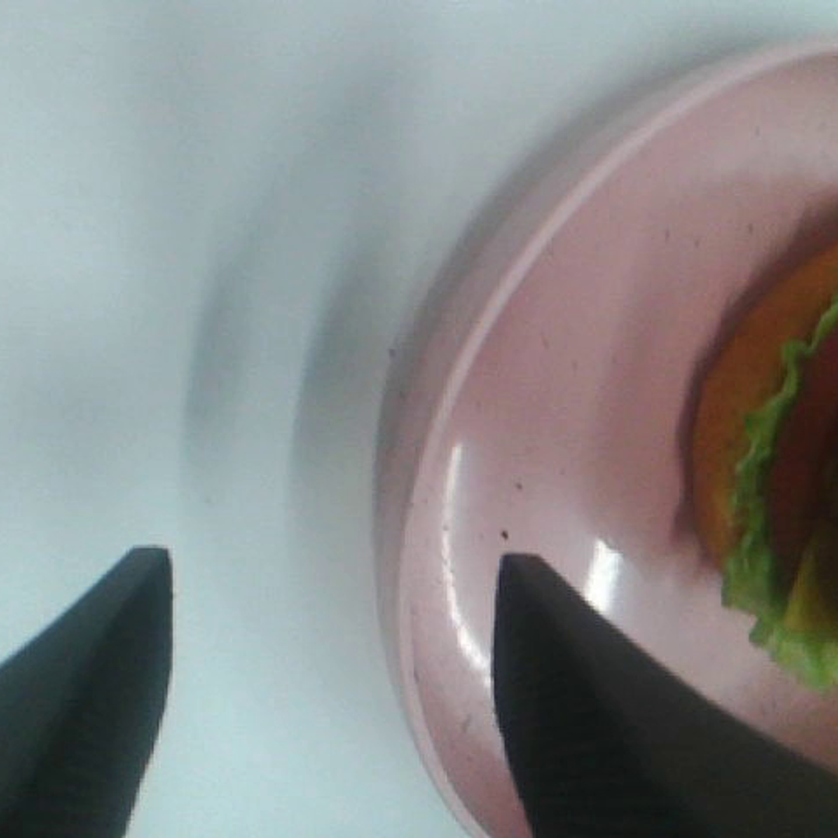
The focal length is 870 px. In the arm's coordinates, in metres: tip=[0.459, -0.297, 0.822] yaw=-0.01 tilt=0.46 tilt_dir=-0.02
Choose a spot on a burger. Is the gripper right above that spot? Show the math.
Burger: at (817, 473)
Where the gripper would land: (200, 443)
Gap right in the image: about 0.109 m
Gap up in the image: about -0.005 m
Image right, in the arm's axes = (cos(yaw), sin(yaw)) = (cos(-0.01), sin(-0.01)) = (1.000, -0.010)
Image up, in the arm's axes = (-sin(yaw), cos(yaw)) = (0.010, 1.000)
Move = gap right * image right + gap up * image up = 0.109 * (1.000, -0.010) + (-0.005) * (0.010, 1.000) = (0.109, -0.006) m
Goal = tip + move = (0.459, -0.297) + (0.109, -0.006) = (0.568, -0.303) m
Length of the move = sqrt(0.109^2 + (-0.006)^2) = 0.109 m
Lined up (within 0.02 m)? 0.109 >= 0.02, so no
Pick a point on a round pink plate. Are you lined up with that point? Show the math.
Round pink plate: at (571, 367)
Where the gripper would land: (200, 443)
Gap right in the image: about 0.084 m
Gap up in the image: about 0.007 m
Image right, in the arm's axes = (cos(yaw), sin(yaw)) = (cos(-0.01), sin(-0.01)) = (1.000, -0.010)
Image up, in the arm's axes = (-sin(yaw), cos(yaw)) = (0.010, 1.000)
Move = gap right * image right + gap up * image up = 0.084 * (1.000, -0.010) + 0.007 * (0.010, 1.000) = (0.084, 0.006) m
Goal = tip + move = (0.459, -0.297) + (0.084, 0.006) = (0.543, -0.291) m
Length of the move = sqrt(0.084^2 + 0.006^2) = 0.084 m
Lined up (within 0.02 m)? 0.084 >= 0.02, so no
